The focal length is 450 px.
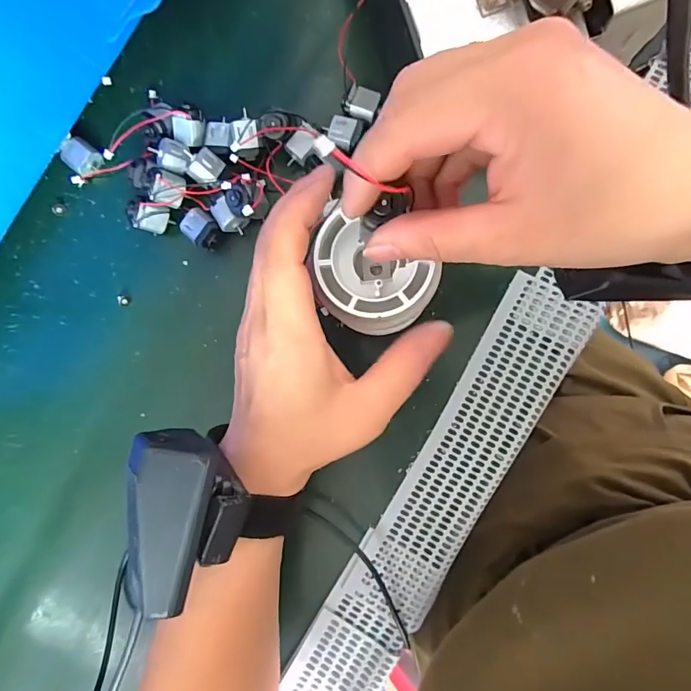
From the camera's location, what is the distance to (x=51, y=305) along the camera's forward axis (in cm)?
30.1

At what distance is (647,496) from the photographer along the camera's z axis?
291 mm

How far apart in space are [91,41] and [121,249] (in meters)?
0.118

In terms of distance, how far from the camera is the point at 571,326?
266mm

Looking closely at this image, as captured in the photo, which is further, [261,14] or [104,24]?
[261,14]

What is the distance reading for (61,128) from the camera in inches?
10.82

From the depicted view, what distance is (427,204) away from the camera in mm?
177

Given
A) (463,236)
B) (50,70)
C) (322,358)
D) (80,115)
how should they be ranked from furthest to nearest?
(80,115) > (50,70) > (322,358) > (463,236)

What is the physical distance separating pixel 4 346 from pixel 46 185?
0.112 m

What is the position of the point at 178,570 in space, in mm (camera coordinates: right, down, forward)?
(-67, 90, 178)

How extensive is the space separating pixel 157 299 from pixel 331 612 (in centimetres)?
23.0

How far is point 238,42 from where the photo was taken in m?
0.298

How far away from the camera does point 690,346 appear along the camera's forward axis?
2.853ft

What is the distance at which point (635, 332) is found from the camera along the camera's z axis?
0.879 m

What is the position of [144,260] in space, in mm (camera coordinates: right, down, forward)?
(-134, -57, 297)

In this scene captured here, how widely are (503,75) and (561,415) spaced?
315 mm

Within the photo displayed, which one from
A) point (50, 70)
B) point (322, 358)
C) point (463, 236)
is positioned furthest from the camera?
point (50, 70)

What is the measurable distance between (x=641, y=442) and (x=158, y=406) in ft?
1.119

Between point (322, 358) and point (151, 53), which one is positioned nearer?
point (322, 358)

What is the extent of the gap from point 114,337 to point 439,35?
0.259m

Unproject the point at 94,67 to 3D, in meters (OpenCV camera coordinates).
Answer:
(-0.150, -0.166, 0.266)

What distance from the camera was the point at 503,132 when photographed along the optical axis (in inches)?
4.72

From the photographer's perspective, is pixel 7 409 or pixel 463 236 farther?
pixel 7 409
